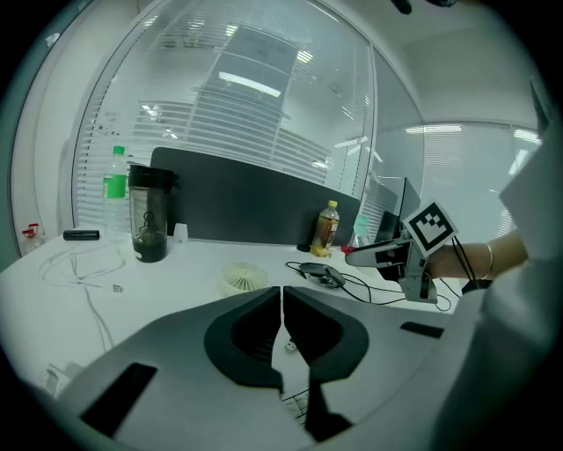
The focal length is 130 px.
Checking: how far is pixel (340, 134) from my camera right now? 527 mm
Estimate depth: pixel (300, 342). 81 mm
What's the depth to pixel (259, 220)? 409 mm
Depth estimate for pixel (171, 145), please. 298 mm
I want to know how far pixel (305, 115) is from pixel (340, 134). 203 mm
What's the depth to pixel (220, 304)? 69 mm
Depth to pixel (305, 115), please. 444 mm
